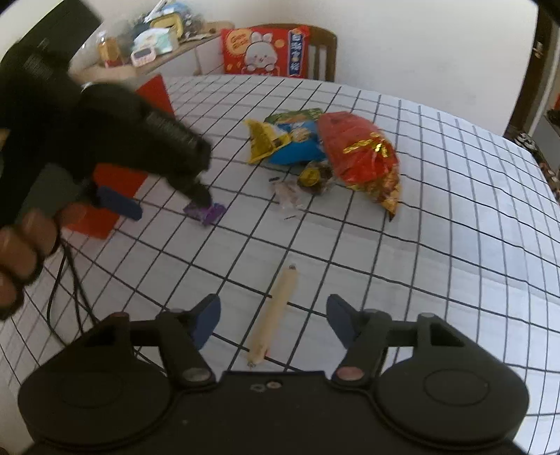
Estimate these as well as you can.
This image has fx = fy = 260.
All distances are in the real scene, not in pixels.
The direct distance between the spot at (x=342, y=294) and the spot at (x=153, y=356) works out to 16 cm.
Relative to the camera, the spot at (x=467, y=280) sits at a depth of 19 cm.
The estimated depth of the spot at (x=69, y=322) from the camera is 19 cm.
